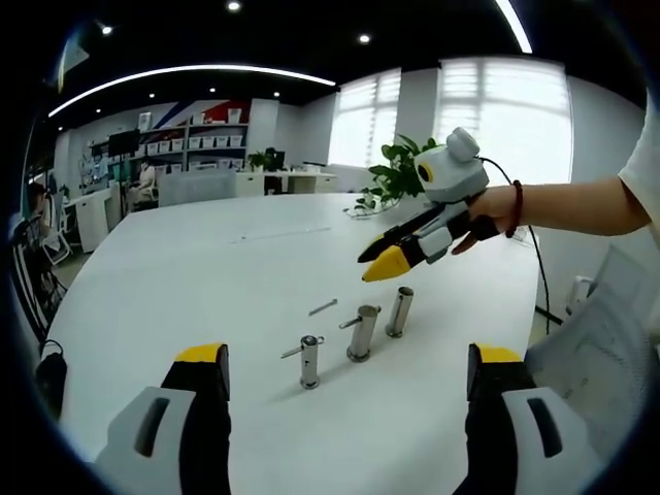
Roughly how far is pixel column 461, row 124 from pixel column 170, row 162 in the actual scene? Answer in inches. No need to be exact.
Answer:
211
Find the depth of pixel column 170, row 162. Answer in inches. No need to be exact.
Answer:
131
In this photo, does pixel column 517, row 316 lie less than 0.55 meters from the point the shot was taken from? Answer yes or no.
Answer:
Yes.
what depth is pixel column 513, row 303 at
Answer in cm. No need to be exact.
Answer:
34
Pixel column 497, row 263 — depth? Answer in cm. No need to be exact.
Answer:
55
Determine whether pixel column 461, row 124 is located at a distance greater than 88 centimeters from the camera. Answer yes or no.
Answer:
Yes.
